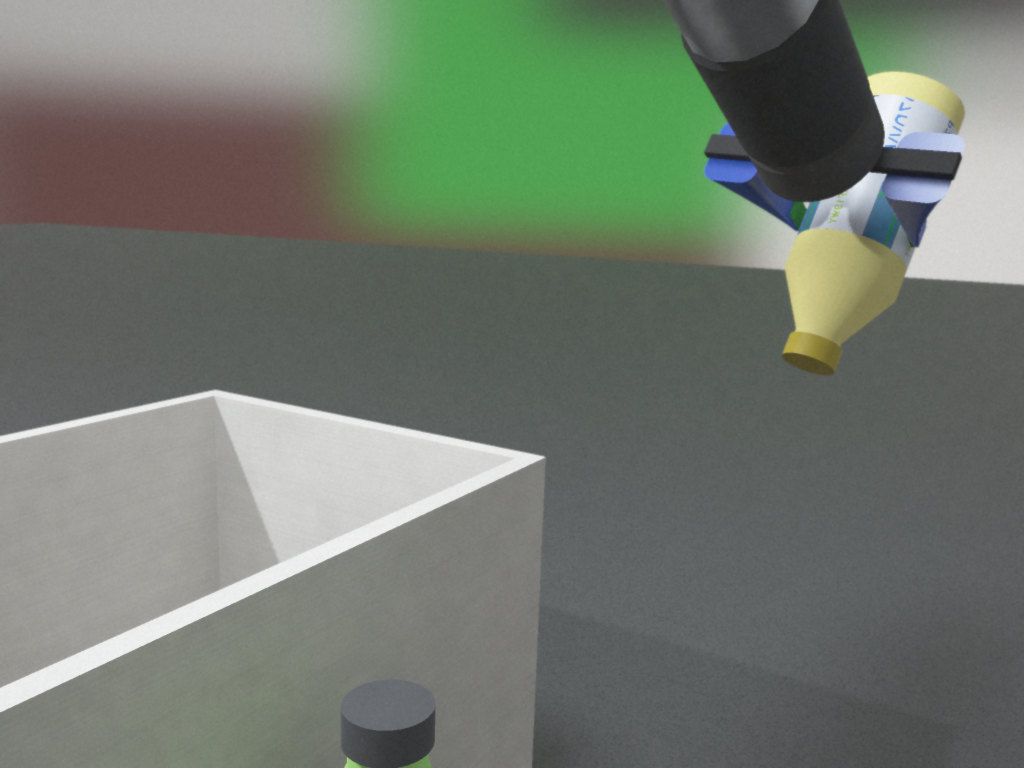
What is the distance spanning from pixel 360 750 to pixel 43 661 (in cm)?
35.0

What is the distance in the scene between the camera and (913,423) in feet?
5.101

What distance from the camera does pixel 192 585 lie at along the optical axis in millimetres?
641

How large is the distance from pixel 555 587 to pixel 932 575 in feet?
1.249

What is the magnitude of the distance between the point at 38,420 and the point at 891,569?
1.166 meters

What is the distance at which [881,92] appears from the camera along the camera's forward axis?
53.7 cm

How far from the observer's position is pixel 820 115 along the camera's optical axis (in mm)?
414

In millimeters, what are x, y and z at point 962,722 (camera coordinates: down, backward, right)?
(242, -677, 323)

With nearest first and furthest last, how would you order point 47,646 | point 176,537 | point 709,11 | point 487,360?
point 709,11
point 47,646
point 176,537
point 487,360

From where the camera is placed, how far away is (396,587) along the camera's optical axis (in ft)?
1.363

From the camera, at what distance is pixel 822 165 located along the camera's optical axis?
444 millimetres

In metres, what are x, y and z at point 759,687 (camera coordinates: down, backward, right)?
(0.229, -0.715, 0.187)

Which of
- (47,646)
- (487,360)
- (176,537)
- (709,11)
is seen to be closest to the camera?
(709,11)

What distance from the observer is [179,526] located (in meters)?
0.624

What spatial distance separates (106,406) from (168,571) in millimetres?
953

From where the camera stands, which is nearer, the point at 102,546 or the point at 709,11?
the point at 709,11

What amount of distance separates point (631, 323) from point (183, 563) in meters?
2.020

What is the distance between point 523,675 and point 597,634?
267mm

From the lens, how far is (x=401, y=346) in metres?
2.090

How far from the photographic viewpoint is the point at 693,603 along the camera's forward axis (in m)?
0.855

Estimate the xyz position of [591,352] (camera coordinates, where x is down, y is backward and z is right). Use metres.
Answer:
(-0.070, -2.099, 0.176)

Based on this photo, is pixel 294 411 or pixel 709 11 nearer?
pixel 709 11
